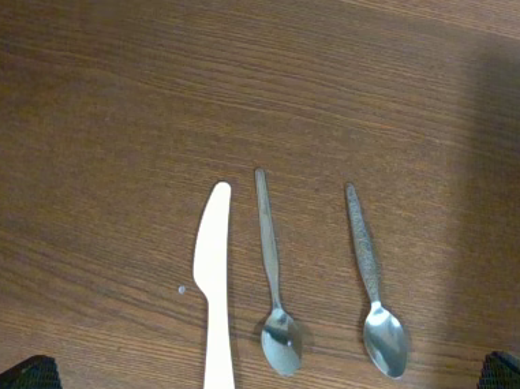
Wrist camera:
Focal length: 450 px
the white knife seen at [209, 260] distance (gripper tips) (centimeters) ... 21.3
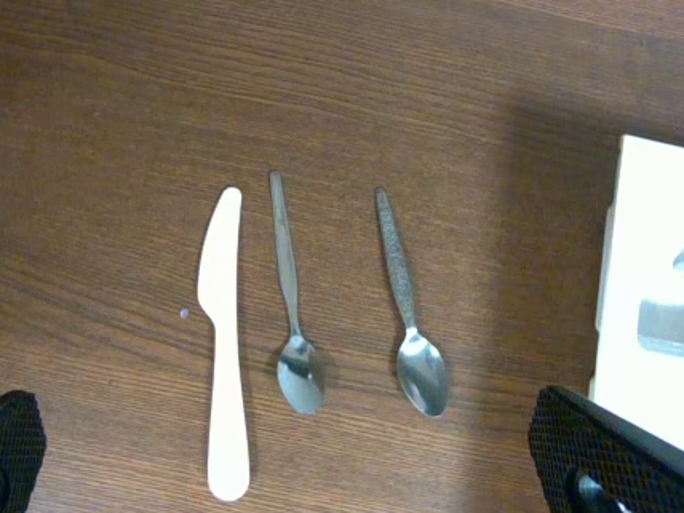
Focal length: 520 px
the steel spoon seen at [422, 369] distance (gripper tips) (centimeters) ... 22.1
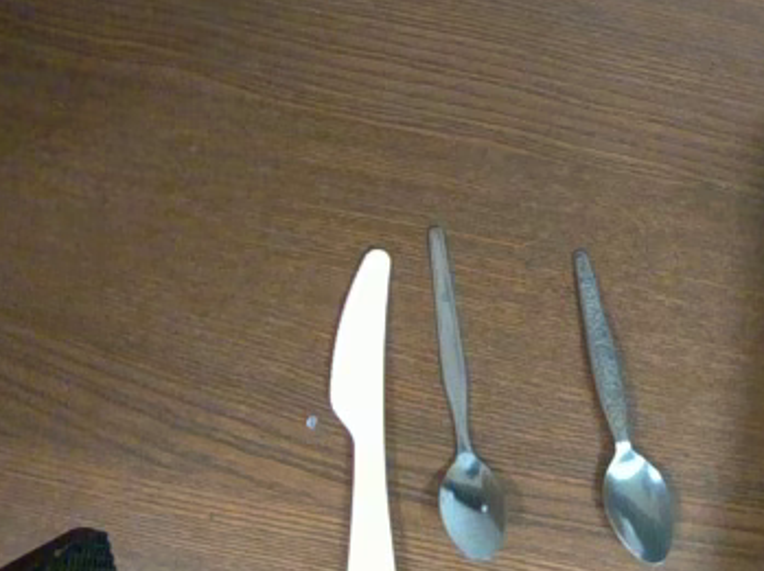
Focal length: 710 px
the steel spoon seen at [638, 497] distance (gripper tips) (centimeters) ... 22.0
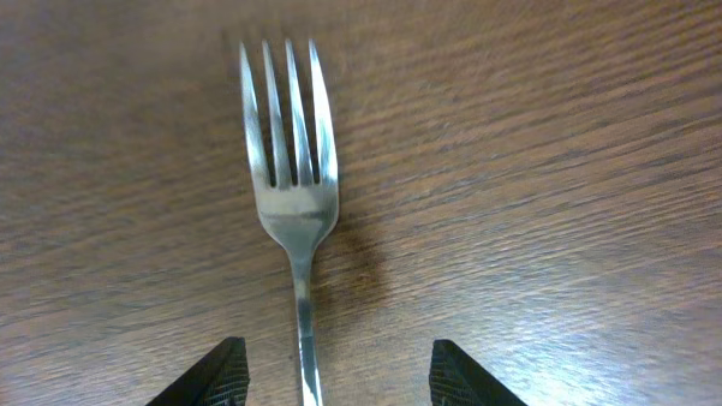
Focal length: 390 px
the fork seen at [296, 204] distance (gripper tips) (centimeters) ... 4.6
